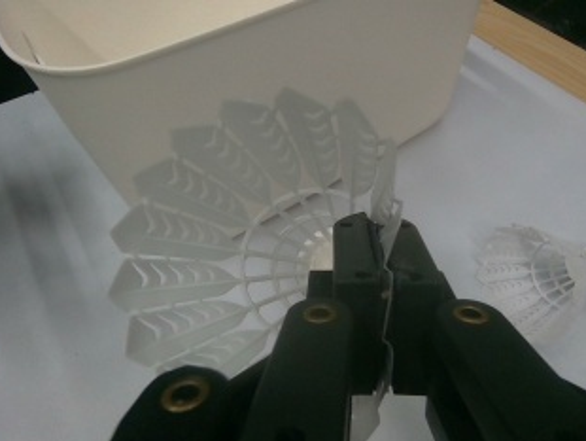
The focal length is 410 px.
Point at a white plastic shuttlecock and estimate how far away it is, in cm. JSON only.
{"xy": [541, 275], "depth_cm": 25.0}
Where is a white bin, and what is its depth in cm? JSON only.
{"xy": [137, 65], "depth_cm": 14.6}
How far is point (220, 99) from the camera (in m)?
0.178
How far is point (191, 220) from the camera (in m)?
0.154
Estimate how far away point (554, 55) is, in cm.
41.6
